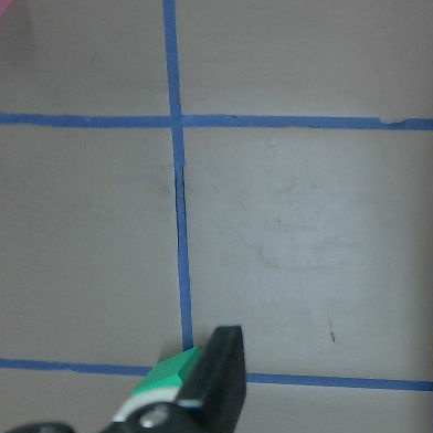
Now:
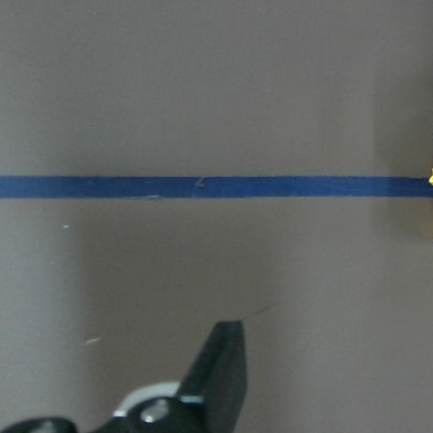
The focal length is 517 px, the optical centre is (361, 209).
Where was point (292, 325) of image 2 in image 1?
out of view
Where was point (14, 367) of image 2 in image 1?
out of view
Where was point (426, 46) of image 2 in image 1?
out of view
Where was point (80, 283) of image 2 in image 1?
out of view
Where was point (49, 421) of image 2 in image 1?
on the gripper
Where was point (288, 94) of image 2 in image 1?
out of view
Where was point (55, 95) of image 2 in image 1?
out of view
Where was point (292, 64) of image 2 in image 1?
out of view
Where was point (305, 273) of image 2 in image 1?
out of view
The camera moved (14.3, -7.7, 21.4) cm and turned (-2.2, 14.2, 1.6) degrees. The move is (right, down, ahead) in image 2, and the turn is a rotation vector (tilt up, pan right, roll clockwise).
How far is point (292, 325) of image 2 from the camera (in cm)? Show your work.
Same point in image 1: out of view, so can't triangulate
Depth by eye ≈ 26.0 cm
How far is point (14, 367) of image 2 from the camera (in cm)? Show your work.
Same point in image 1: out of view, so can't triangulate
Depth by eye ≈ 24.0 cm
